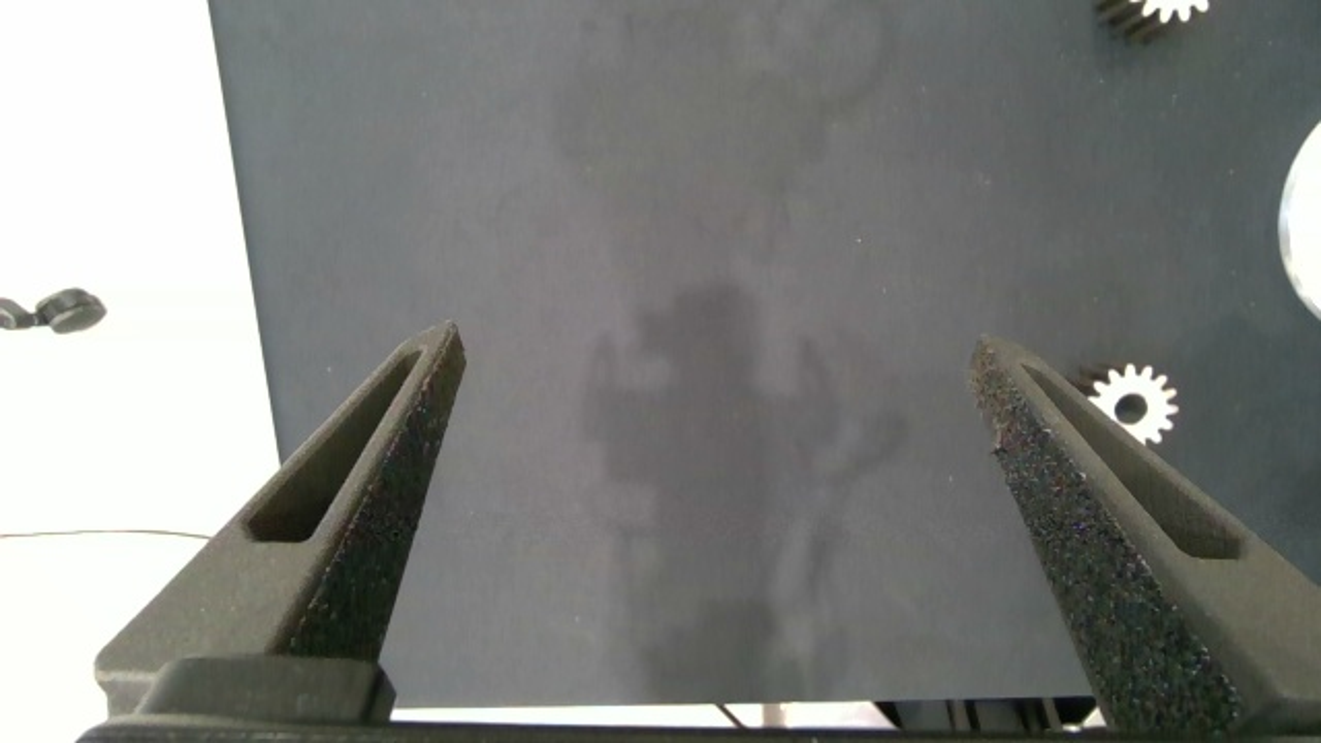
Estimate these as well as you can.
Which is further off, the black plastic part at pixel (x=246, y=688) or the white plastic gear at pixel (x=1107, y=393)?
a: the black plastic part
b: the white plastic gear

b

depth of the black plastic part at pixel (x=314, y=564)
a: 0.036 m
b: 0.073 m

b

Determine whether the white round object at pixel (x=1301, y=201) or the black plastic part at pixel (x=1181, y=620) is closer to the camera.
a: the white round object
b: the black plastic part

b

